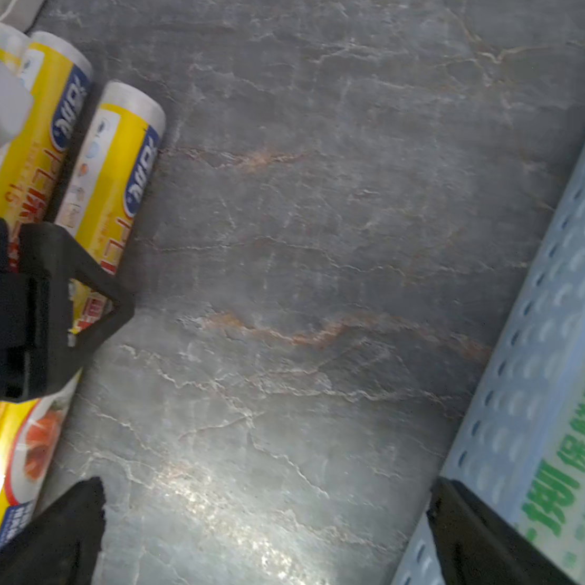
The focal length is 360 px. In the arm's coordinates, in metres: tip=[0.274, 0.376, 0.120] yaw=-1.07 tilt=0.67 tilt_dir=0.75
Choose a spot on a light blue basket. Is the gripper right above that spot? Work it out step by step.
Light blue basket: pixel (498, 424)
Spot straight below the gripper: (299, 438)
Error right in the picture ≈ 0.084 m
Error up in the picture ≈ 0.014 m
Picture right, in the arm's axes = (cos(yaw), sin(yaw)) = (cos(-1.07), sin(-1.07)) = (0.480, -0.877)
Picture up, in the arm's axes = (-sin(yaw), cos(yaw)) = (0.877, 0.480)
Move = error right × picture right + error up × picture up = 0.084 × (0.480, -0.877) + 0.014 × (0.877, 0.480) = (0.053, -0.067) m
New position = tip + move = (0.274, 0.376) + (0.053, -0.067) = (0.327, 0.309) m
Distance to move = √(0.053² + (-0.067)²) = 0.085 m
Lined up (within 0.02 m)? 0.085 ≥ 0.02, so no
